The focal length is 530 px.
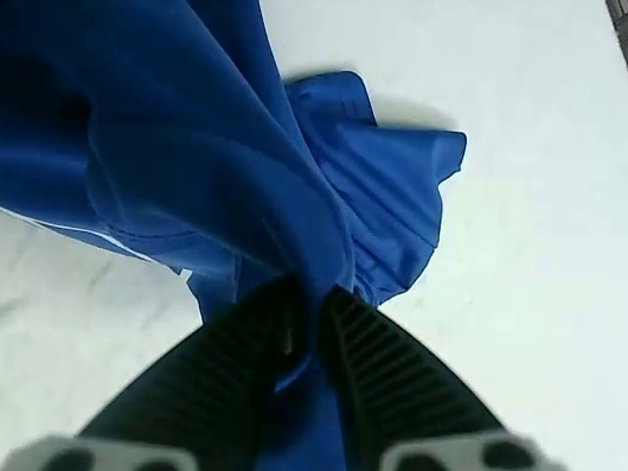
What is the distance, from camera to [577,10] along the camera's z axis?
309mm

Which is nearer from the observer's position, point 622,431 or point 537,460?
point 537,460

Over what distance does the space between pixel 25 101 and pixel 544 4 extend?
0.27m

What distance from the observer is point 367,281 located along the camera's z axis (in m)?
0.28

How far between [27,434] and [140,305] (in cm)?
7.5

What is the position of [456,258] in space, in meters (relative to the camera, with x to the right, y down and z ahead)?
(0.084, 0.013, 0.311)

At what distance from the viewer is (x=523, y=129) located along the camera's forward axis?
12.23 inches

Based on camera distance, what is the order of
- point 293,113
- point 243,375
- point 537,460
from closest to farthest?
point 537,460 → point 243,375 → point 293,113

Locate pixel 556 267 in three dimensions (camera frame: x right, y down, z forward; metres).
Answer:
(0.154, 0.020, 0.336)

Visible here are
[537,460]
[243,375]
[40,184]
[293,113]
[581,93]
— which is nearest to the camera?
[537,460]

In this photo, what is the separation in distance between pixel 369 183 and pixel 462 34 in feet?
0.34

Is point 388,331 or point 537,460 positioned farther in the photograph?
point 388,331

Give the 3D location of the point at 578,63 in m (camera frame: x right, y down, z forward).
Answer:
(0.160, -0.104, 0.316)

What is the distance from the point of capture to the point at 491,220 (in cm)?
31.4

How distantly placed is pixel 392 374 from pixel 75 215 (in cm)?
16.3

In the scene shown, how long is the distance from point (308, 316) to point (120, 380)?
164 millimetres

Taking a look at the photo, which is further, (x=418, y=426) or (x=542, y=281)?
(x=542, y=281)

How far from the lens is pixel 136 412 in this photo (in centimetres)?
8.9

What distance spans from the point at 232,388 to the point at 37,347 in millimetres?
187

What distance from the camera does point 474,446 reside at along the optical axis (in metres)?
0.08

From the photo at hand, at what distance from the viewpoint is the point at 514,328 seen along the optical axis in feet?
1.09

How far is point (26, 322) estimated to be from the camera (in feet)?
0.80

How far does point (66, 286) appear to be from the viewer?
245 millimetres
